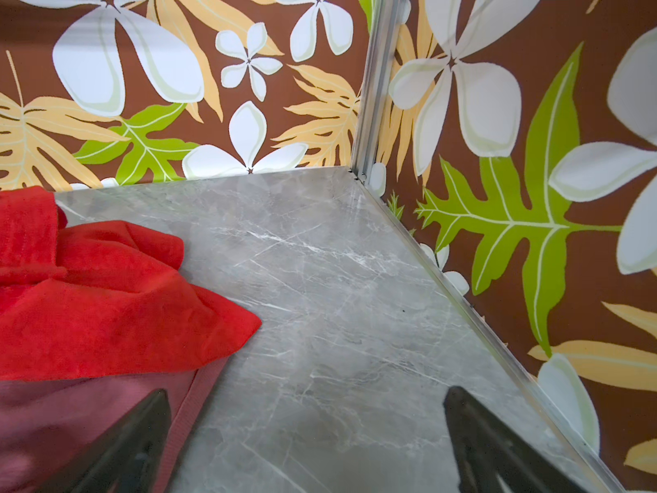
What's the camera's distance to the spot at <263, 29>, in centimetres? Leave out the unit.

39.7

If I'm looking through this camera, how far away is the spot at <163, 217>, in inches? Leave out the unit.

14.6

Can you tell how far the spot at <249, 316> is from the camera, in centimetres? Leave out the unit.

26.4

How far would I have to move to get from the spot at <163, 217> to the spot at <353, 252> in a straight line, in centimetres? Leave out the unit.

26.8

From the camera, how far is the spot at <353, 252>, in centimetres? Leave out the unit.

35.7

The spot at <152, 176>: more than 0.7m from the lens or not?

No

